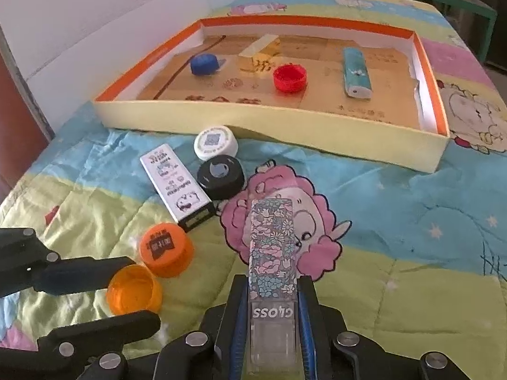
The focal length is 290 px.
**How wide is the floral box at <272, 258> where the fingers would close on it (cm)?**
Roughly 1.9 cm.

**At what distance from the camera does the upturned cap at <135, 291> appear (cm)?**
Roughly 13.4 cm.

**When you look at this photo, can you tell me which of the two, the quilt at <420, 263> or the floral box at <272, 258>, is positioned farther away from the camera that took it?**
The quilt.

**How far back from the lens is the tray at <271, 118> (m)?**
Roughly 0.187 m.

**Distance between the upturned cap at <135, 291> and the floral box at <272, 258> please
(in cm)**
Roughly 7.7 cm.

